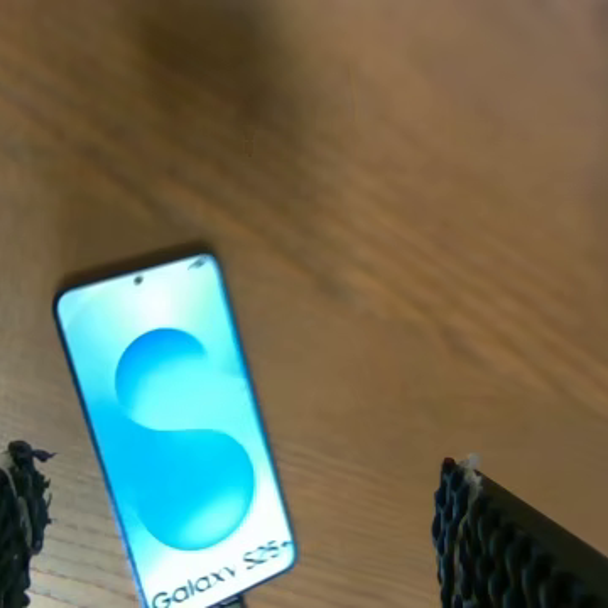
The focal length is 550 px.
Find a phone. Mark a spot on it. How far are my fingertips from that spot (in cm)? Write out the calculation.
Where the fingertips would meet: at (238, 498), depth ≈ 9.5 cm
Phone: at (144, 320), depth ≈ 23.7 cm
Ahead = object depth - fingertip depth = 23.7 - 9.5 = 14.2 cm
Right of the fingertips ≈ -4.2 cm
Down from the fingertips ≈ -2.7 cm
Straight-line distance = √(ahead² + right² + down²) = √(14.2² + (-4.2)² + (-2.7)²) = 15.1 cm
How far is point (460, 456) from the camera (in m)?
0.309
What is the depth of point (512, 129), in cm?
32.5
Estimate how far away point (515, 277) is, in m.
0.325
